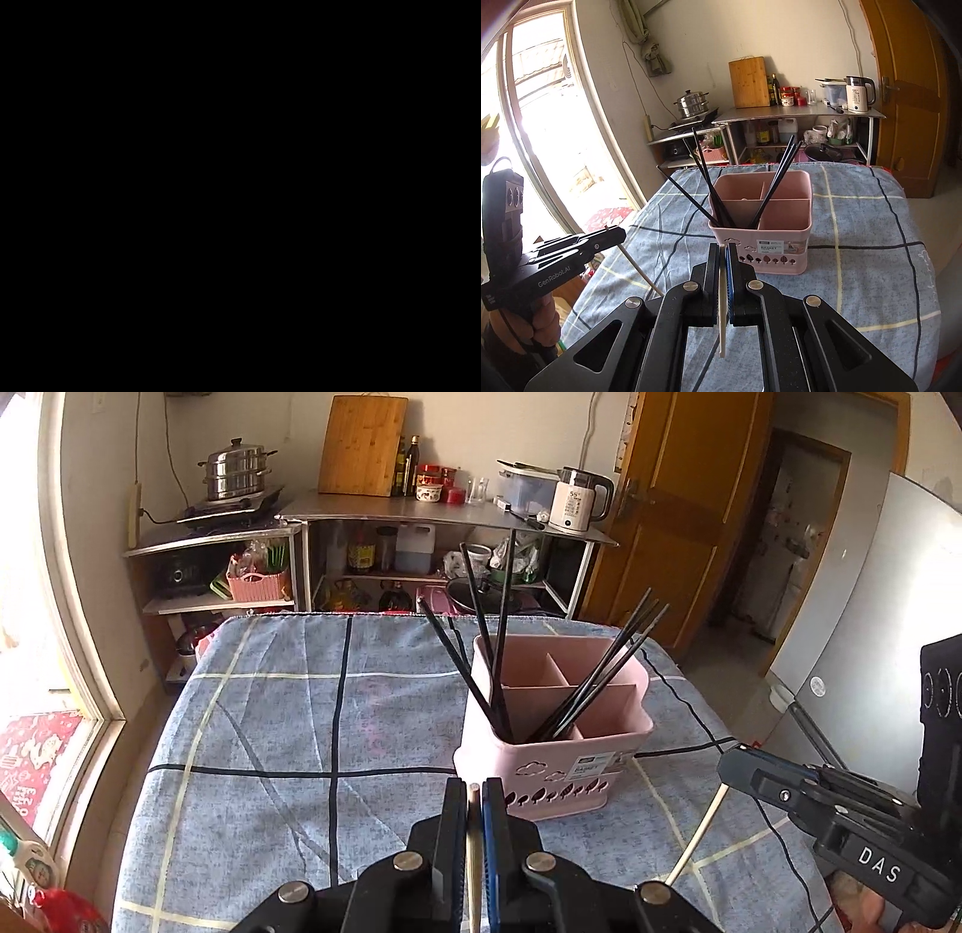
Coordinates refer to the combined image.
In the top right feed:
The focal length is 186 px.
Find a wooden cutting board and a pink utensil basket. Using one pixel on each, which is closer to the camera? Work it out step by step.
Wooden cutting board: at (748, 81), depth ~ 128.0 cm
Pink utensil basket: at (781, 237), depth ~ 23.4 cm
Depths: 23.4 < 128.0
Closer: pink utensil basket
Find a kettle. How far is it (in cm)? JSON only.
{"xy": [858, 93], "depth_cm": 72.4}
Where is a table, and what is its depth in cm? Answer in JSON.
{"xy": [872, 241], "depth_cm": 26.0}
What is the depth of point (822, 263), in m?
0.274
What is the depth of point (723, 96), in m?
1.492
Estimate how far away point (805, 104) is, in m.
1.188
